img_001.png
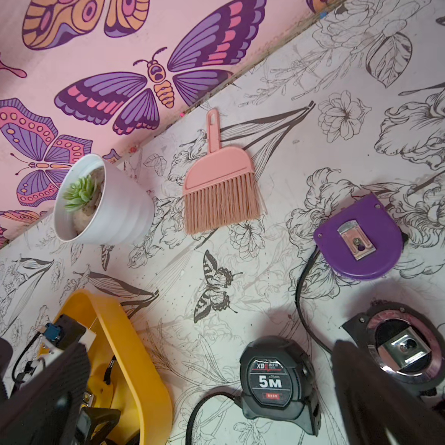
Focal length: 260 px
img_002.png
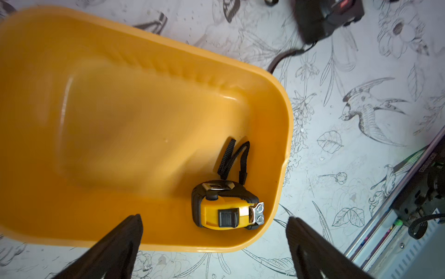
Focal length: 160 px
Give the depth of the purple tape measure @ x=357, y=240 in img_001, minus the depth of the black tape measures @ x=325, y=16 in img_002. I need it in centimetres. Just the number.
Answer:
6.2
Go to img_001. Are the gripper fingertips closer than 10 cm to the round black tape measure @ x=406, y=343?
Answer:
No
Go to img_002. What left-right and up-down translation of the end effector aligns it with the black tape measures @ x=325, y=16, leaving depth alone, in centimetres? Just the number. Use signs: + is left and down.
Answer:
[-12.6, -12.2]
